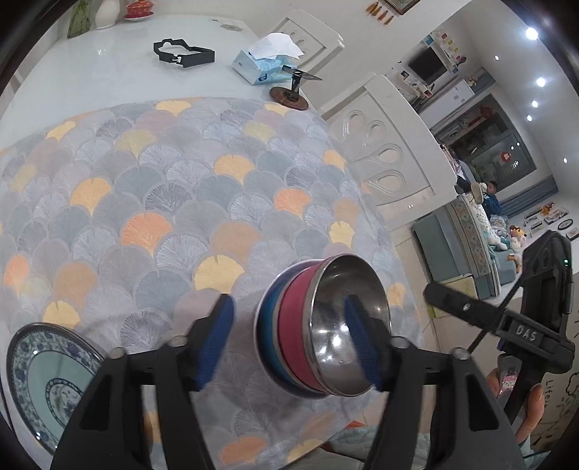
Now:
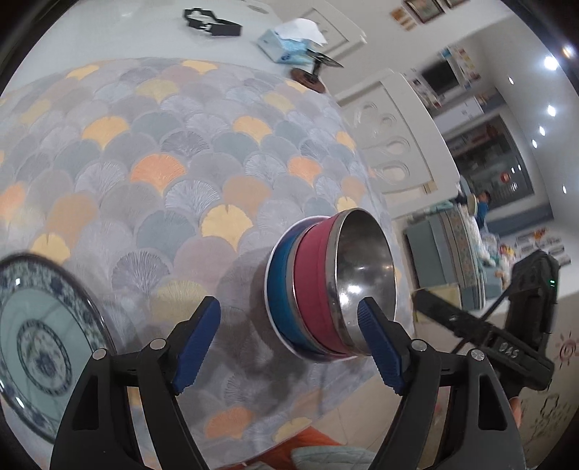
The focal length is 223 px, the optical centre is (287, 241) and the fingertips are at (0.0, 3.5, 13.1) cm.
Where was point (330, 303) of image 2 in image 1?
[309, 355]
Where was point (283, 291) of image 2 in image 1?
[271, 340]
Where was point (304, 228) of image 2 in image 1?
[290, 278]
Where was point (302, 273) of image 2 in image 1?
[285, 325]
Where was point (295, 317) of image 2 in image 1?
[282, 364]
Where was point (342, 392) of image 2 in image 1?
[352, 411]
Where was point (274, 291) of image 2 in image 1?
[263, 339]
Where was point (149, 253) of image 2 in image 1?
[150, 312]
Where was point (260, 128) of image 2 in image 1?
[241, 166]
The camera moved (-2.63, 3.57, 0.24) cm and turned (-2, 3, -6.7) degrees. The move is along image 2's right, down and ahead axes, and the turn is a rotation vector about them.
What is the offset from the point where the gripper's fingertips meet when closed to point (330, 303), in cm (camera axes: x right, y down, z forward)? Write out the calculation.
Match in image 1: (309, 355)
Lens distortion: too large to triangulate
Depth ≈ 13.0 cm
Right of the camera ≈ 2.7 cm
Down from the camera ≈ 3.8 cm
Offset = (right, down, depth) - fingertips = (2.7, 3.8, 13.0) - (0.0, 3.5, 13.1) = (2.7, 0.3, -0.1) cm
Between the fingers? maybe
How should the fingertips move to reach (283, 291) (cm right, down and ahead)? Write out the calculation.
Match in image 1: (271, 340)
Lens distortion: too large to triangulate
Depth ≈ 15.2 cm
Right of the camera = (x - centre x) * depth / focal length = (283 - 287) * 15.2 / 223 = -0.3 cm
Down from the camera = (y - centre y) * depth / focal length = (291 - 241) * 15.2 / 223 = 3.4 cm
Offset = (right, down, depth) - fingertips = (-0.3, 3.4, 15.2) - (0.0, 3.5, 13.1) = (-0.3, -0.1, 2.1) cm
Between the fingers? no
